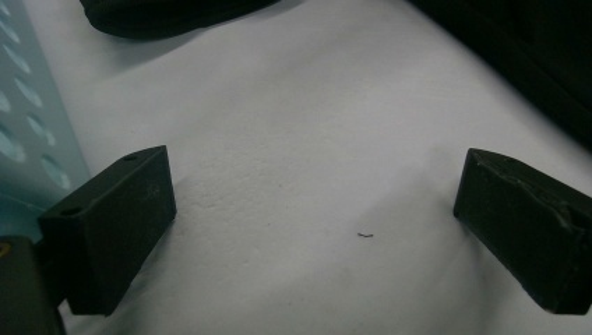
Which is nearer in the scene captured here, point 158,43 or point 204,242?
point 204,242

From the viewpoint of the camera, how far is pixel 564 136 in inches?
4.50

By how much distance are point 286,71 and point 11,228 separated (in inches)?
3.82

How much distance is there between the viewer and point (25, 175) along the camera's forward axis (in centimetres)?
6.4

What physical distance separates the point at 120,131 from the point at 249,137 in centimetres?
4.7

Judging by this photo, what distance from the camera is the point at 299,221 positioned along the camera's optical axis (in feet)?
0.320

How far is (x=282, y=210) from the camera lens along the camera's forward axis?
0.325 ft

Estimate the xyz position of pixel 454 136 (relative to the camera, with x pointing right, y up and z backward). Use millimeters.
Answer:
(59, 12, -113)

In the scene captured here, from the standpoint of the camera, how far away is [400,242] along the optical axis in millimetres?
95

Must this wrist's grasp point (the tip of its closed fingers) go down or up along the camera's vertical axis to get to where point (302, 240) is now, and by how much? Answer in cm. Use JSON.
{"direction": "down", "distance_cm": 2.1}

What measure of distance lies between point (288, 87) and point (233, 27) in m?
0.041

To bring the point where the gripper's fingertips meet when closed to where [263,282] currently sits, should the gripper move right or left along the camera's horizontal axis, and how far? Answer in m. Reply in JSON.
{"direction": "left", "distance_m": 0.020}

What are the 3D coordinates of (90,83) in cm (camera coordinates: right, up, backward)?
(-8.1, 3.3, -11.8)

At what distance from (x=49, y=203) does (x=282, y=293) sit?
63 millimetres

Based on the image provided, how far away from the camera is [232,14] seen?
0.135 metres

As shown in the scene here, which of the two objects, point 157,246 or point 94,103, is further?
point 94,103

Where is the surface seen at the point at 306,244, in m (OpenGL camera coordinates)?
(0.003, -0.024, -0.094)

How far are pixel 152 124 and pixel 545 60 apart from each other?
0.502 feet

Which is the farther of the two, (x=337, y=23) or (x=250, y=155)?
(x=337, y=23)

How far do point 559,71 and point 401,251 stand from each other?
9.6 cm

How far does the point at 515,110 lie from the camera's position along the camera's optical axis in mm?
118

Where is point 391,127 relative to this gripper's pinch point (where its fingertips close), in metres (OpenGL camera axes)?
(0.026, 0.017, -0.002)

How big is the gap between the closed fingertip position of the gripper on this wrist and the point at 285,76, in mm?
43

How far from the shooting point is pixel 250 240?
94 mm

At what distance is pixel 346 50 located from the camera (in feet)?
0.423
